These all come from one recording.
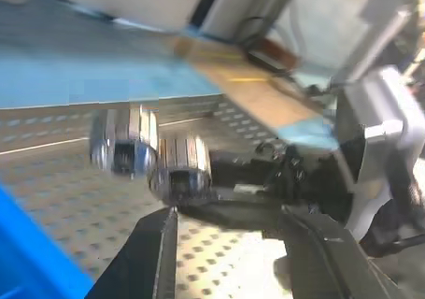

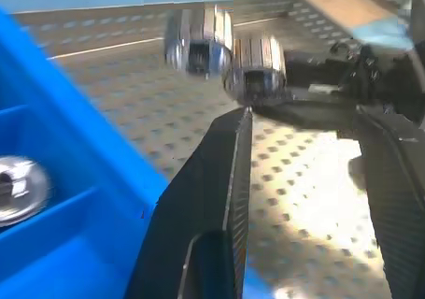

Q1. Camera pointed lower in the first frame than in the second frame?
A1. no

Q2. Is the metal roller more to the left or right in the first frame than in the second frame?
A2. left

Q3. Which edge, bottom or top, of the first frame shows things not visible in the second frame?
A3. top

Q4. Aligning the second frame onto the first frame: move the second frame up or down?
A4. down

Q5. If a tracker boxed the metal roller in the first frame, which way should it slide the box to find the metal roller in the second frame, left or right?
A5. right

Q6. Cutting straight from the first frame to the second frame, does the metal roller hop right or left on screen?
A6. right

